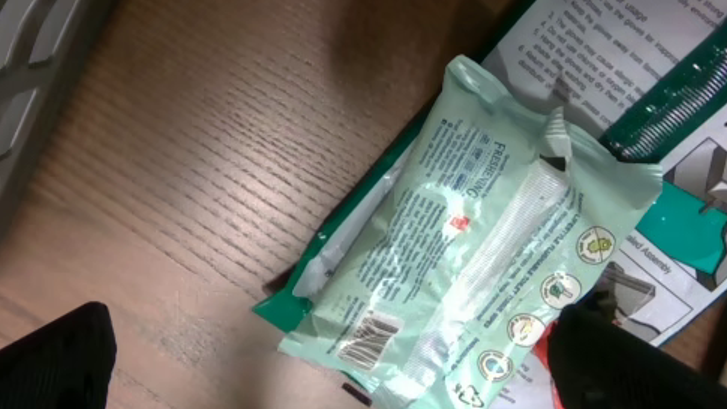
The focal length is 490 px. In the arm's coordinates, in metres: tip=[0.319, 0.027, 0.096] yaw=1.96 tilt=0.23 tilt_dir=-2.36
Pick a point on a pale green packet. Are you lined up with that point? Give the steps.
Pale green packet: at (484, 243)
Going straight down, the gripper lands at: (348, 177)
Gap right in the image ≈ 0.048 m
Gap up in the image ≈ -0.012 m
Image right, in the arm's axes = (cos(yaw), sin(yaw)) = (cos(1.96), sin(1.96)) = (-0.379, 0.925)
Image up, in the arm's axes = (-sin(yaw), cos(yaw)) = (-0.925, -0.379)
Move = gap right × image right + gap up × image up = 0.048 × (-0.379, 0.925) + (-0.012) × (-0.925, -0.379) = (-0.007, 0.049) m
Goal = tip + move = (0.319, 0.027) + (-0.007, 0.049) = (0.312, 0.076) m
Distance to move = √((-0.007)² + 0.049²) = 0.049 m
Lined up (within 0.02 m)? 0.049 ≥ 0.02, so no
